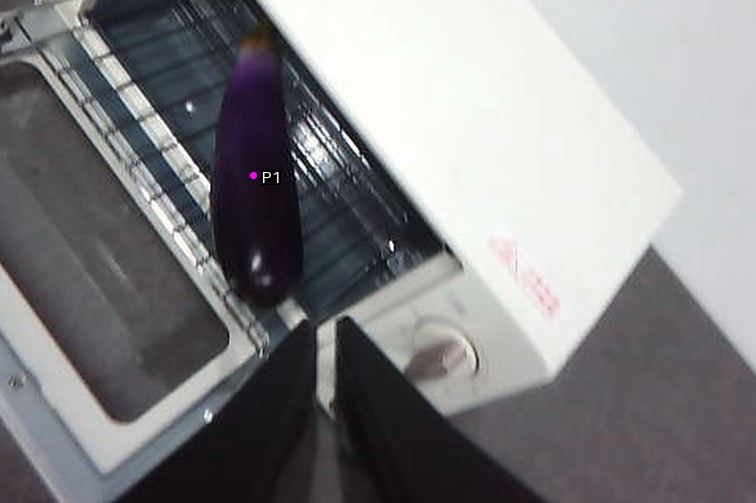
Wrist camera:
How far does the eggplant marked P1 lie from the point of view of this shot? 40.2 cm
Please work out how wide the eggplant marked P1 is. 4.7 cm
